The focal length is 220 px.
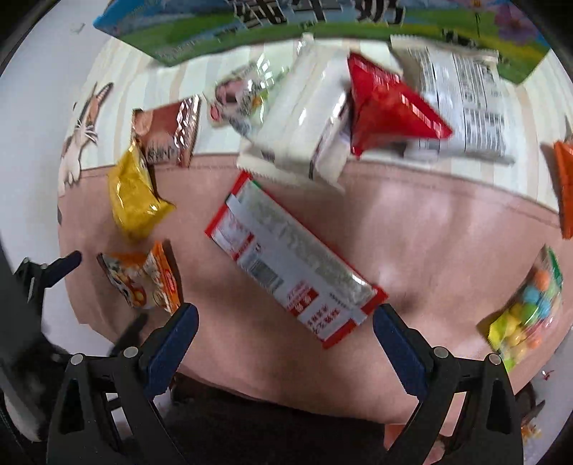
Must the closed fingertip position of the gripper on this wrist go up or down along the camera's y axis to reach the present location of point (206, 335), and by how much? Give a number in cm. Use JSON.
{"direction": "down", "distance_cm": 5.5}

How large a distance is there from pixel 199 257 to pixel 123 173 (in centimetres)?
13.0

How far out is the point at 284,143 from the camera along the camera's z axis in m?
0.132

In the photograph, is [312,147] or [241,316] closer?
[312,147]

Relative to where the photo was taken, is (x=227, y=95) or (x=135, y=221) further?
(x=135, y=221)

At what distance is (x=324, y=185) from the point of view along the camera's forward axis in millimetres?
135

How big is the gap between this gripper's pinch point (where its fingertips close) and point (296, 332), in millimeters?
54

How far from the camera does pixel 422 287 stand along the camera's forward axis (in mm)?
122

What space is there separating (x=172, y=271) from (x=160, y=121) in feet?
0.472

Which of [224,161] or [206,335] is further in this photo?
[206,335]

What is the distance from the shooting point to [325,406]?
0.178m

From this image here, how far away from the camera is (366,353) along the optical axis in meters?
0.158

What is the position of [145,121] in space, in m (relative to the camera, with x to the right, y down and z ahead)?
(-0.137, -0.121, 0.164)

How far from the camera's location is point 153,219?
0.595 feet

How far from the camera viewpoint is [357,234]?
133 mm

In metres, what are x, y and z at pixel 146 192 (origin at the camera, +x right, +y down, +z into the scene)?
(-0.128, -0.047, 0.175)

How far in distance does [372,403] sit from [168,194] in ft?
0.908

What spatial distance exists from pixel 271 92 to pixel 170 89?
0.111 metres

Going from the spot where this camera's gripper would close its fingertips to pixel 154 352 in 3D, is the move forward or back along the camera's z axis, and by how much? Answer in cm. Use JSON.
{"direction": "back", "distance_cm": 6.4}

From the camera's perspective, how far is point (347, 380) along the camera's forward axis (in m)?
0.167

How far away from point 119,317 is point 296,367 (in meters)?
0.255

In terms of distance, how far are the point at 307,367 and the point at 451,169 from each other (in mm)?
193

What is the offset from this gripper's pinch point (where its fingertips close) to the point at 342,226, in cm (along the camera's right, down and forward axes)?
(3.6, -4.7, 0.7)

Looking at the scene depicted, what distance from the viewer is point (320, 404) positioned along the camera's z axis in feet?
0.588

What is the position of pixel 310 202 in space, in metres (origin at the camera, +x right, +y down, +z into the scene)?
(0.017, -0.026, 0.140)
